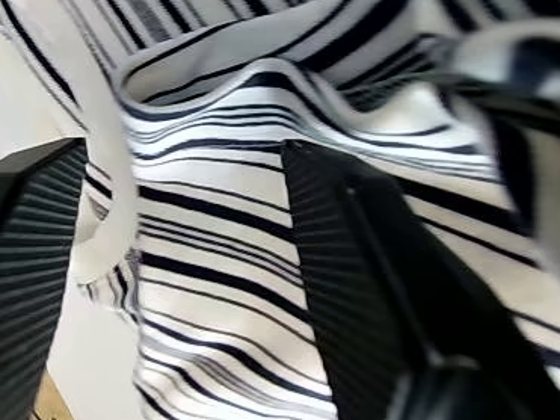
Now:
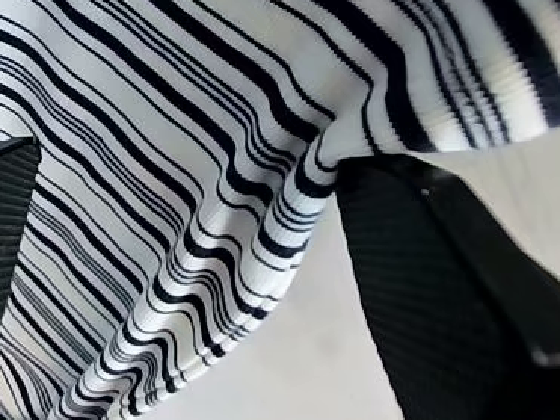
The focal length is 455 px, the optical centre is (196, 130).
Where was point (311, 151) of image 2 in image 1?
moved
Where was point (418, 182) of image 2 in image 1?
on the gripper
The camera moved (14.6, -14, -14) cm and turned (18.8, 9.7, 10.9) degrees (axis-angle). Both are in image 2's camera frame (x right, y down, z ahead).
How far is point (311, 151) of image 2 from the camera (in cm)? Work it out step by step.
In image 1: it moved, so can't triangulate
Depth by eye ≈ 9.3 cm
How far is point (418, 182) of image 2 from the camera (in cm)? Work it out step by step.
In image 1: it moves with the camera, so can't triangulate
Depth by eye ≈ 6.8 cm
